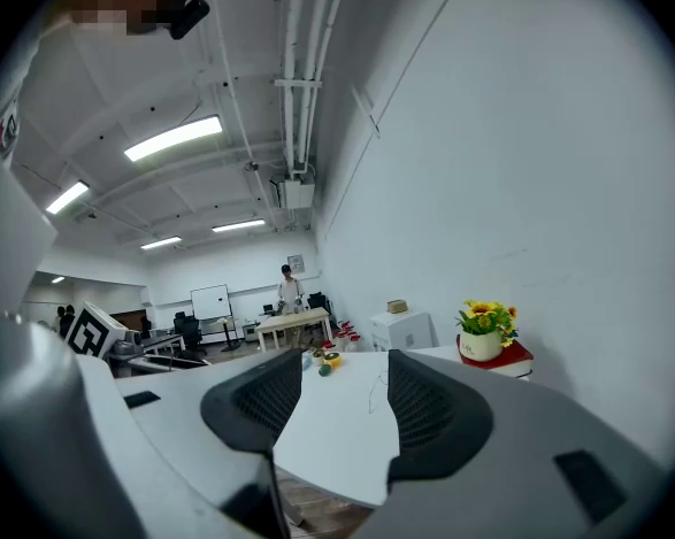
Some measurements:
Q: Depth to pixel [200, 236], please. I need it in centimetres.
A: 450.9 cm
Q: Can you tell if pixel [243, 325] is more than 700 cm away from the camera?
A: no
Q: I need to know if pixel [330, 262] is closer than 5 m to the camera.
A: yes
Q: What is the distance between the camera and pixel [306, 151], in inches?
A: 77.8 in
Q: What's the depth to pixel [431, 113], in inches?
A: 23.5 in
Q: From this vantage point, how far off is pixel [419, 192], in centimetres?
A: 86.0 cm
